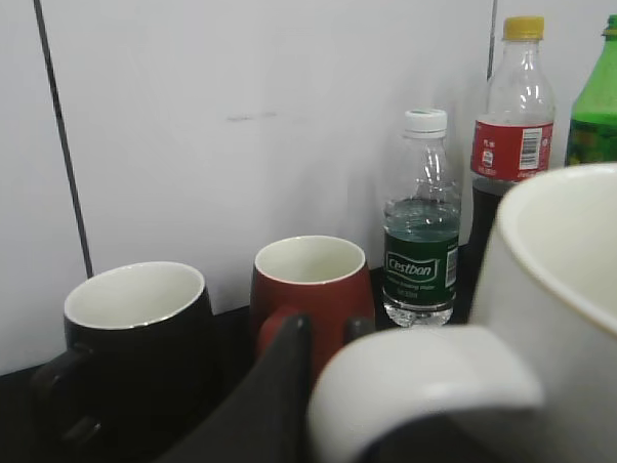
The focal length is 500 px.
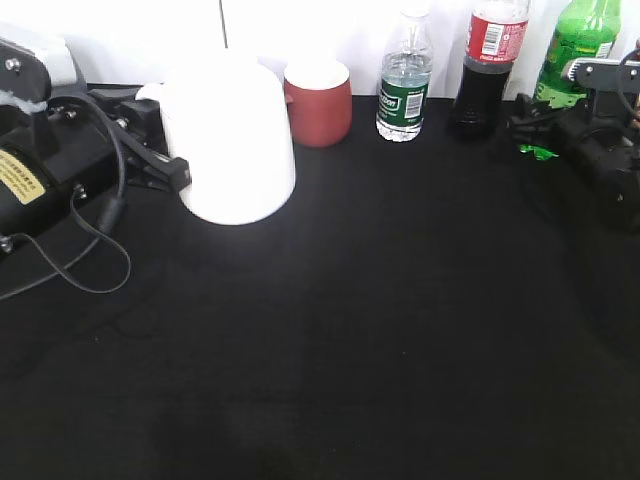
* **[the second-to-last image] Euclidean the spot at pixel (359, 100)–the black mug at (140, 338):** 248 mm
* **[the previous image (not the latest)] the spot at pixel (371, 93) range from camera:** 403 mm
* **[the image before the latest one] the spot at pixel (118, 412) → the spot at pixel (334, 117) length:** 254 mm
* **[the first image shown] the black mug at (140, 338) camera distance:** 254 mm
